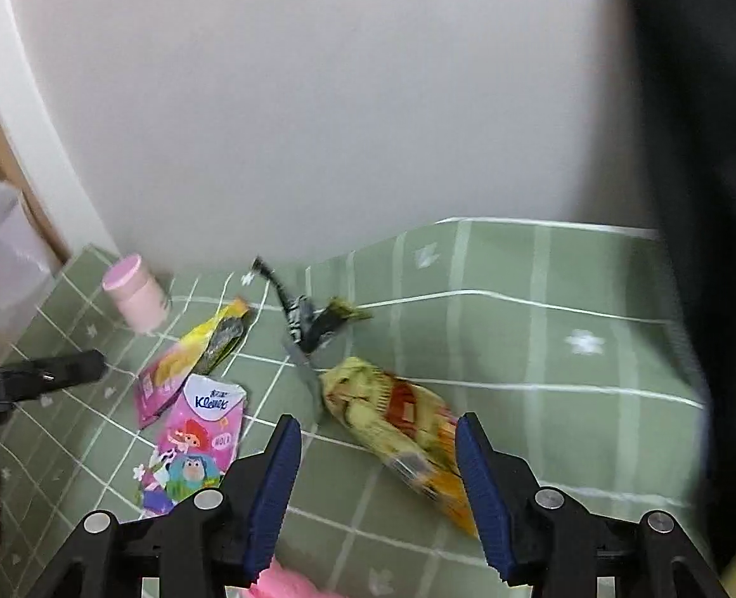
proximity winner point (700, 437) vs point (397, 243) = Point (700, 437).
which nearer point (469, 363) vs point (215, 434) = Point (469, 363).
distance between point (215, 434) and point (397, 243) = 0.178 m.
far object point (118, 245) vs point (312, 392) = Point (118, 245).
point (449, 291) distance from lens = 0.215 m.
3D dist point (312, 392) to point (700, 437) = 0.241 m.
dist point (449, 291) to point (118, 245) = 0.426 m.
